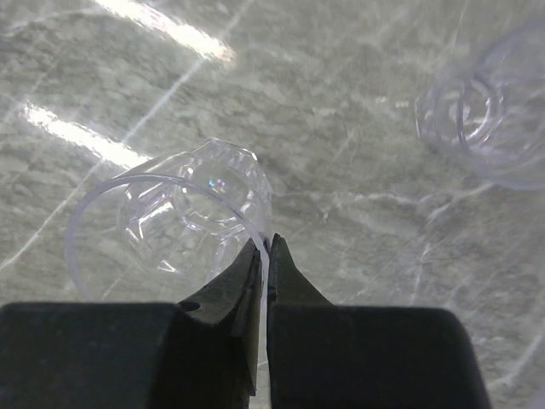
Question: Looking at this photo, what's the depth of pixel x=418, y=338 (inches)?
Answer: Close to 1.2 inches.

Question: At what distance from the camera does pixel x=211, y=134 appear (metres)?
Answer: Somewhere near 0.263 metres.

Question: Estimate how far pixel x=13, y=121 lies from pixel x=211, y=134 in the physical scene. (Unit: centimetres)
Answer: Somewhere around 16.0 centimetres.

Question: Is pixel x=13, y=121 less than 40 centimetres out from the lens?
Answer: Yes

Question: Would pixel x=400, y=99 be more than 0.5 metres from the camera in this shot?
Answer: No

